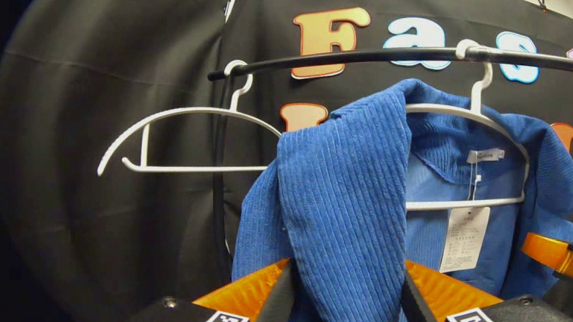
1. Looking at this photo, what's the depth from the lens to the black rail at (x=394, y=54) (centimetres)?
22.5 centimetres, roughly.
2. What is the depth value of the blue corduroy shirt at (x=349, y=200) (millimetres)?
I'd say 124 millimetres.
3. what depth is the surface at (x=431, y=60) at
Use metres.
0.206 metres or so.
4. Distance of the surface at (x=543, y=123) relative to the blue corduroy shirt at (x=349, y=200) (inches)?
They're about 9.6 inches apart.
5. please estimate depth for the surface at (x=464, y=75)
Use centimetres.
About 57.3 centimetres.
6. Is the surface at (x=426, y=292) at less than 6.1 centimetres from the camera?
no
